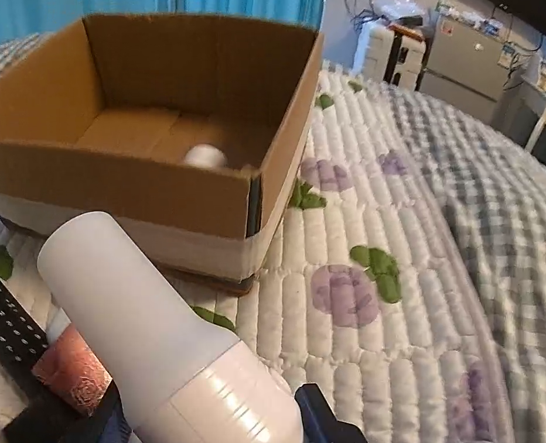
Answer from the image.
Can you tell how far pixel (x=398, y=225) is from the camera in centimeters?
About 25.5 cm
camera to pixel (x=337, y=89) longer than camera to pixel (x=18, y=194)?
Yep
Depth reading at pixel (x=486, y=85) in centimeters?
About 140.5 cm
